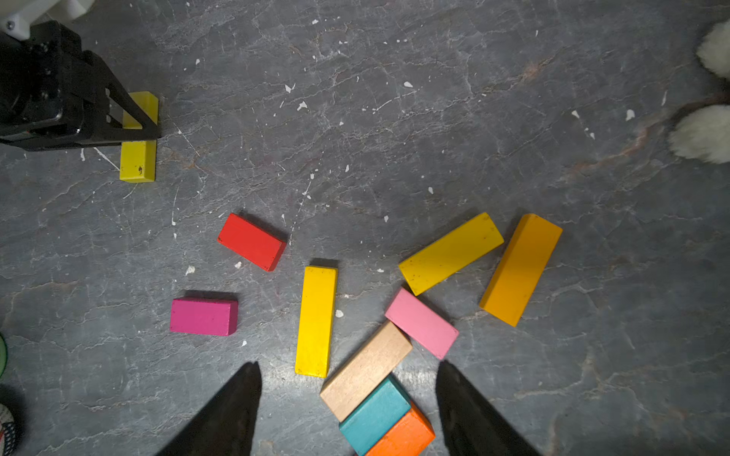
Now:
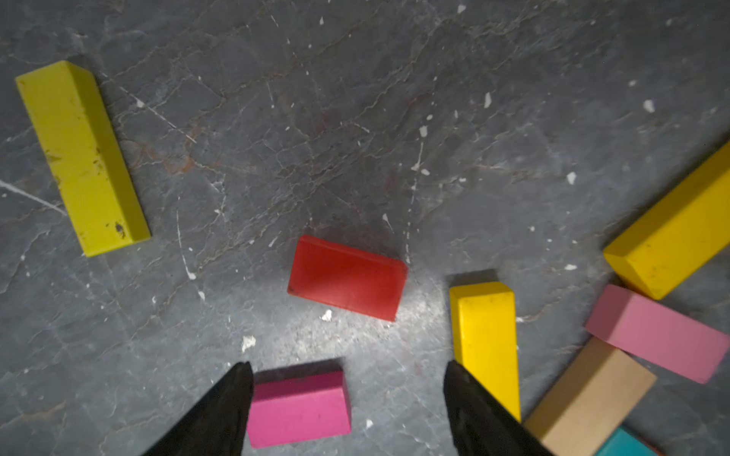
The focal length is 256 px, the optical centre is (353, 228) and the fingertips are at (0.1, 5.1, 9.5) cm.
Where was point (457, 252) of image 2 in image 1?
[318, 245]
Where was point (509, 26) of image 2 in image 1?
[363, 136]
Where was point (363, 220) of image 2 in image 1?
[271, 215]
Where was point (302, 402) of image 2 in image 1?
[205, 307]
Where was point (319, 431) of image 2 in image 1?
[210, 330]
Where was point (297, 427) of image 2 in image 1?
[198, 324]
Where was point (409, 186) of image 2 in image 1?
[299, 202]
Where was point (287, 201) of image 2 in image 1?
[234, 195]
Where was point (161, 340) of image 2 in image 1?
[144, 256]
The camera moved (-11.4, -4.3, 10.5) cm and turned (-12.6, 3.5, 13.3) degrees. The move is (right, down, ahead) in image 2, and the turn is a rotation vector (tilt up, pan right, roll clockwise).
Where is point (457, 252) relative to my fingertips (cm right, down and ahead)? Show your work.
Match in image 1: (318, 245)
Lens distortion: small
Without the rotation = (318, 245) rotated by (12.6, -3.5, -13.3) degrees = (300, 198)
Parallax in x = 300 - 457 = -157 px
Pixels from centre = 300 - 353 = -53 px
Depth = (focal length * move right - pixels from centre * move ahead) / parallax = (256 * (-11.4) - (-53) * 10.5) / (-157) = (-2918.4 - (-556.5)) / (-157) = -2361.9 / (-157) = 15.0 cm
Right of the camera = (x - centre x) * depth / focal length = (457 - 353) * 15.0 / 256 = 6.1 cm
Down from the camera = (y - centre y) * depth / focal length = (252 - 228) * 15.0 / 256 = 1.4 cm
Offset = (right, down, depth) - fingertips = (6.1, 1.4, 15.0) - (0.1, 5.1, 9.5) = (6.0, -3.7, 5.5) cm
Between the fingers? no
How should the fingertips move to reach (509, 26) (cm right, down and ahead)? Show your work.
Match in image 1: (363, 136)
Lens distortion: small
Without the rotation = (363, 136) rotated by (12.6, -3.5, -13.3) degrees = (317, 68)
Parallax in x = 317 - 509 = -192 px
Pixels from centre = 317 - 353 = -36 px
Depth = (focal length * move right - pixels from centre * move ahead) / parallax = (256 * (-11.4) - (-36) * 10.5) / (-192) = (-2918.4 - (-378)) / (-192) = -2540.4 / (-192) = 13.2 cm
Right of the camera ~ 8.0 cm
Down from the camera ~ -9.7 cm
Offset = (right, down, depth) - fingertips = (8.0, -9.7, 13.2) - (0.1, 5.1, 9.5) = (7.9, -14.8, 3.7) cm
Between the fingers? no
